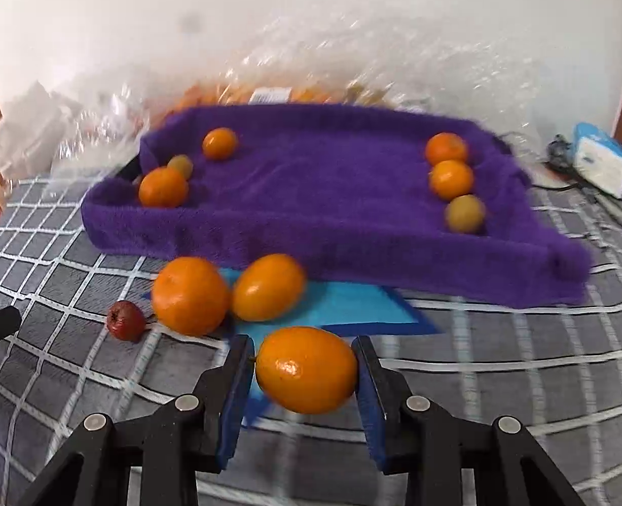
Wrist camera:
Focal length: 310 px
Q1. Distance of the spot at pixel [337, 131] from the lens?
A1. 31 centimetres or so.

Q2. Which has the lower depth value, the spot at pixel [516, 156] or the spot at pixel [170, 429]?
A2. It's the spot at pixel [170, 429].

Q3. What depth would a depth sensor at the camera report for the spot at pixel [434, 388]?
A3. Roughly 13 centimetres.

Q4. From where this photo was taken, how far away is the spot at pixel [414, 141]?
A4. Somewhere near 30 centimetres.

